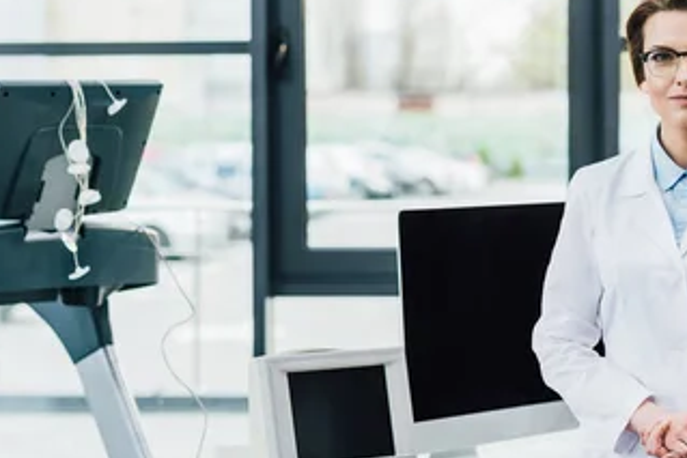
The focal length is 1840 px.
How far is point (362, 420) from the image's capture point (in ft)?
8.78

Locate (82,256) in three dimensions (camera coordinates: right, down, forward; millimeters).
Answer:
(-471, 50, 3308)

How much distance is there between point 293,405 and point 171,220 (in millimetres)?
2328

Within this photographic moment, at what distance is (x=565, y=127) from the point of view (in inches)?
188

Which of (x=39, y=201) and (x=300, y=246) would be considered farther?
(x=300, y=246)

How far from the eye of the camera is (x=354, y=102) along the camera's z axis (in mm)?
4818

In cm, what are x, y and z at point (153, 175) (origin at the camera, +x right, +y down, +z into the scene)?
(-51, -14, 490)

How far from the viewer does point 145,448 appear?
11.5 ft

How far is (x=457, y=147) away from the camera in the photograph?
484 centimetres

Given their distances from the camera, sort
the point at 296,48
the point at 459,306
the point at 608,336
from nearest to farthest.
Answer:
the point at 608,336 → the point at 459,306 → the point at 296,48

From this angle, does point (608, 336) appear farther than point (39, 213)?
No

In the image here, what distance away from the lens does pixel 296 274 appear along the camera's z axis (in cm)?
483

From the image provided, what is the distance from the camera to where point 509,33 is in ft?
15.7

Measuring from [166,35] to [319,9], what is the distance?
406 millimetres

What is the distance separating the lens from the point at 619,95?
4.66 meters

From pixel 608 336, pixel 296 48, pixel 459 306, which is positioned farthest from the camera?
pixel 296 48

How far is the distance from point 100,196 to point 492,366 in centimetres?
75

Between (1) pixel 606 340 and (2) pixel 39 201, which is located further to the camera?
(2) pixel 39 201

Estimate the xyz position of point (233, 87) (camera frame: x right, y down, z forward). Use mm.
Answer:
(-287, -372, 4809)

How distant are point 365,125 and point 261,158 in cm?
29

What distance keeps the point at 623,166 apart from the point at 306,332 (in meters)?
2.42

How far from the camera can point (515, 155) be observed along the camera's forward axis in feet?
15.8

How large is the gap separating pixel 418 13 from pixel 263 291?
829mm
